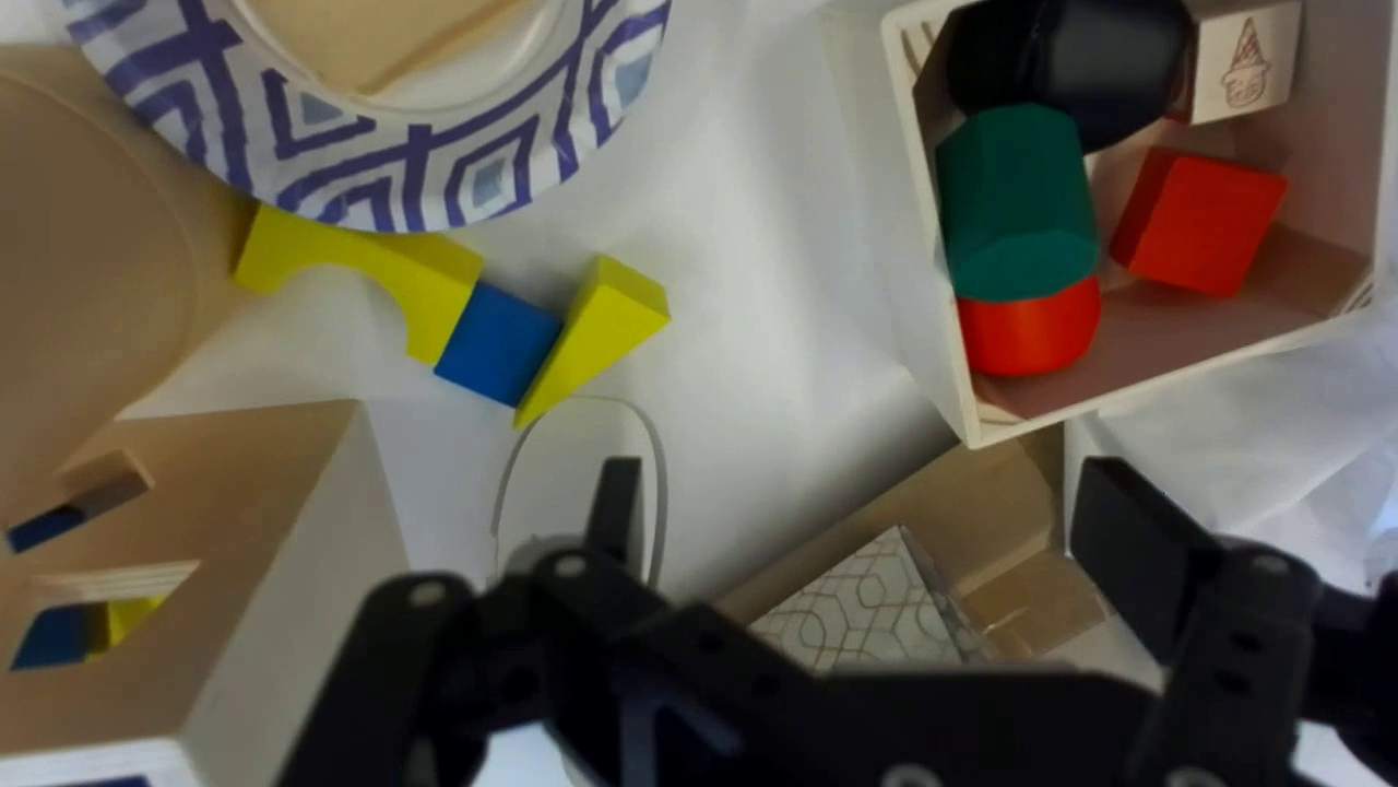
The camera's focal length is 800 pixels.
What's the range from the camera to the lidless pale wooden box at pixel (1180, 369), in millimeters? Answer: 248 millimeters
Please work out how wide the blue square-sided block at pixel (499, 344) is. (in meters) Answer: 0.029 meters
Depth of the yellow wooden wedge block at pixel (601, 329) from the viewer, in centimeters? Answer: 24.9 centimeters
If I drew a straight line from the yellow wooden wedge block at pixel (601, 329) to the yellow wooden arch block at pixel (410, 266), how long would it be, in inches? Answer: 2.3 inches
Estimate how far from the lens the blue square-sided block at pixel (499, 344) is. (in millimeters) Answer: 256 millimeters
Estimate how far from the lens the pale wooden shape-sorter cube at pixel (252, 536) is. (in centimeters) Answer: 20.6 centimeters
